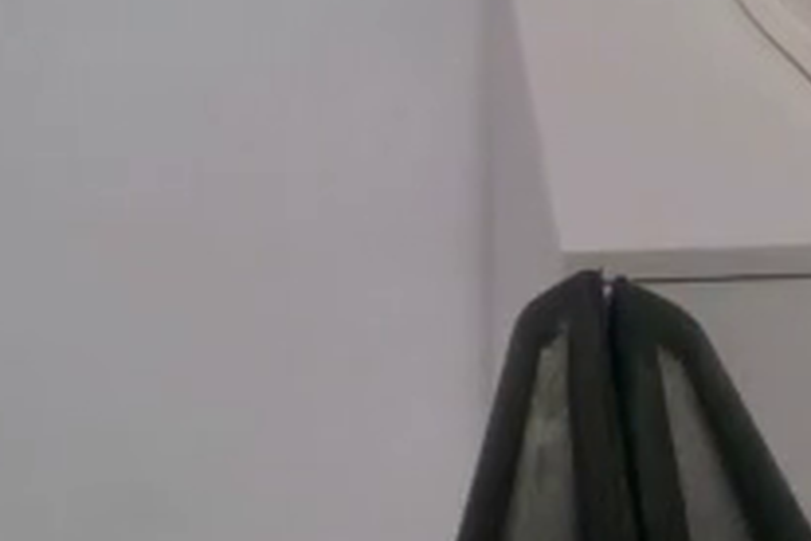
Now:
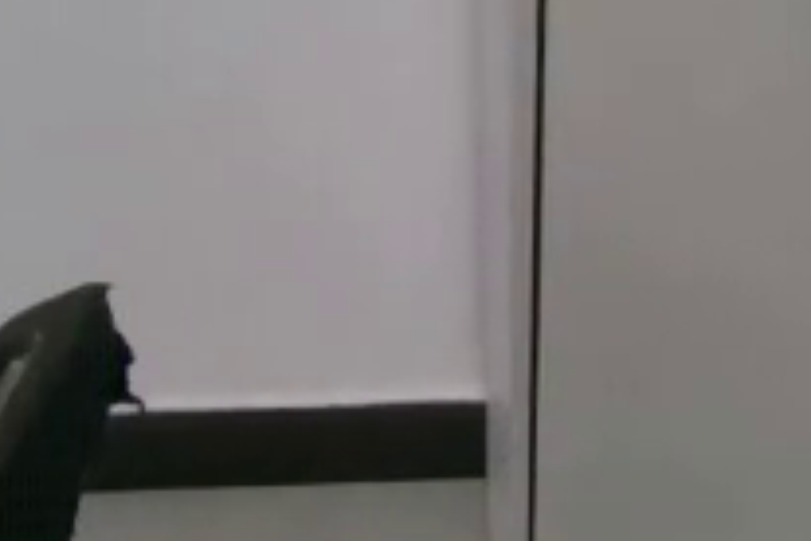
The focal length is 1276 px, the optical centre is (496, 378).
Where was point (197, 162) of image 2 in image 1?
out of view
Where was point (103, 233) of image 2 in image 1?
out of view
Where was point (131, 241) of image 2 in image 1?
out of view
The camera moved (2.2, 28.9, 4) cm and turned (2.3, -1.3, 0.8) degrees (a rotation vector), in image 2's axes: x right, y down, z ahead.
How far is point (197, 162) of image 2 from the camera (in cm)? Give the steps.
Match in image 1: out of view, so can't triangulate
Estimated depth: about 67.3 cm
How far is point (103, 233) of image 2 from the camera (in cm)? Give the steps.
Match in image 1: out of view, so can't triangulate
Estimated depth: about 69.5 cm
